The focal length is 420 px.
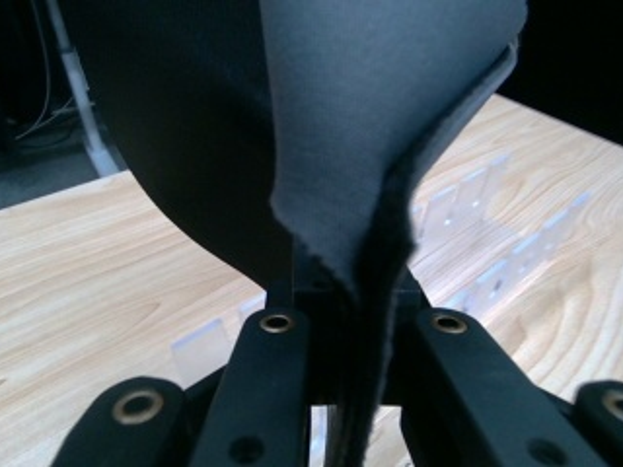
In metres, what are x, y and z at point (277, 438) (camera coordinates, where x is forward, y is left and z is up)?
(0.051, 0.004, -0.025)

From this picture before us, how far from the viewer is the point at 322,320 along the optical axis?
0.274 ft

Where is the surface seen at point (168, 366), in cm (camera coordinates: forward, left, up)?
(33.5, 11.5, -10.7)

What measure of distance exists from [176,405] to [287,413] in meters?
0.015

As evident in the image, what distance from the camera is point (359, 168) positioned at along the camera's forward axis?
0.237 feet

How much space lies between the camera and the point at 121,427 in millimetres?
53

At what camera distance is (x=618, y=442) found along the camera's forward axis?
52mm

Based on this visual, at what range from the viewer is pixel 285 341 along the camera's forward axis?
0.070 m

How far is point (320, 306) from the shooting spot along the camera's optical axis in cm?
8.3

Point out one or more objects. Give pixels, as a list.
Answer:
- cloth (370, 107)

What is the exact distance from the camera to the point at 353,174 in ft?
0.238

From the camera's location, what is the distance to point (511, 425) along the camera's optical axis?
0.053 m
